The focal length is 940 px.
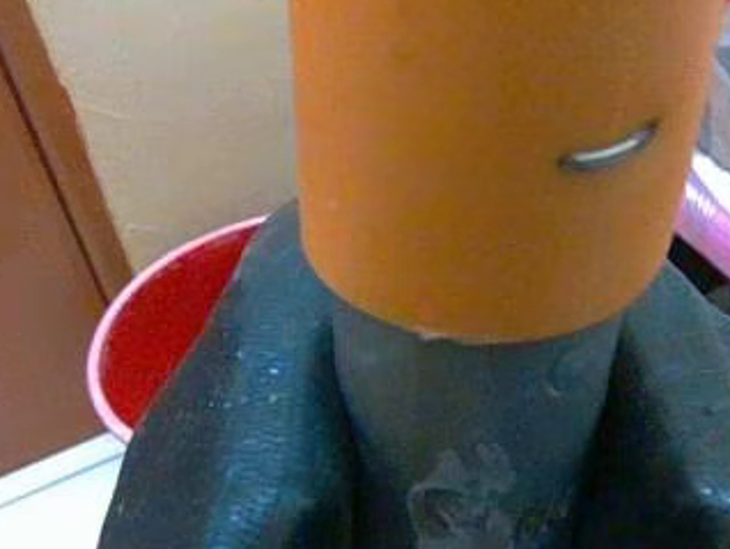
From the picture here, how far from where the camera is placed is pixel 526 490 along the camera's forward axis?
0.223ft

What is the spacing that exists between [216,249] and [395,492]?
849 mm

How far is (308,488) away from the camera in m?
0.061

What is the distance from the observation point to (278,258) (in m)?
0.075

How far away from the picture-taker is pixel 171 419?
0.064 metres

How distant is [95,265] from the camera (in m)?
0.940

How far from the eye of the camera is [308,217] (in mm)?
61

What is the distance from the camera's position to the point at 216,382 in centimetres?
6.5

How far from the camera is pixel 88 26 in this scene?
78.6 cm

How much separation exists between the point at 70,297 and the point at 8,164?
0.171 meters

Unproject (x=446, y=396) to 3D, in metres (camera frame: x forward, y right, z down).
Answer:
(0.062, 0.005, 0.008)

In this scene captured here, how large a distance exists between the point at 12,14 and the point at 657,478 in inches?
31.33

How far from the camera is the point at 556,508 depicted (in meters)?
0.071

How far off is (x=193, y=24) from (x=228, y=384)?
2.635 feet

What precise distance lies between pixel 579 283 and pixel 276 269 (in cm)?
2.6

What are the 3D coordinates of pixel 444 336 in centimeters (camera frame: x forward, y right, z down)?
(5.9, 0.5, 0.4)

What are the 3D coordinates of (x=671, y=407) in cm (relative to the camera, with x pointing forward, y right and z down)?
(6.4, 2.1, 0.9)

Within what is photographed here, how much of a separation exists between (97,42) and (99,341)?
0.861 ft
